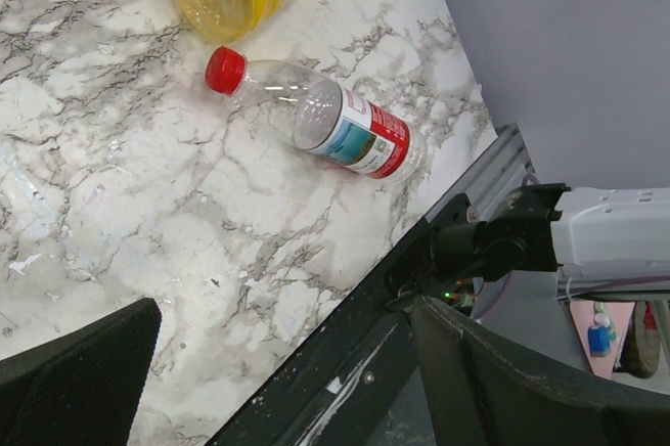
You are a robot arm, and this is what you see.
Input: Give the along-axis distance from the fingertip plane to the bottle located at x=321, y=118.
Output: Approx. 23.9 cm.
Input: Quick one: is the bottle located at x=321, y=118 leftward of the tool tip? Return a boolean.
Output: False
